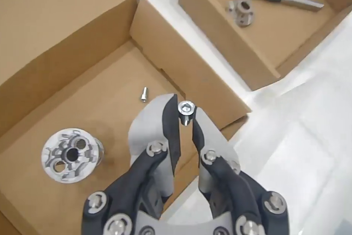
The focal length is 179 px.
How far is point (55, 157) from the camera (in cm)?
19.2
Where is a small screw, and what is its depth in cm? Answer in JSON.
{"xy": [186, 110], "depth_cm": 13.3}
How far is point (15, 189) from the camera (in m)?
0.226
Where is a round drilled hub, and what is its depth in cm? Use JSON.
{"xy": [70, 155], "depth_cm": 19.8}
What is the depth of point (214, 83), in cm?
22.8
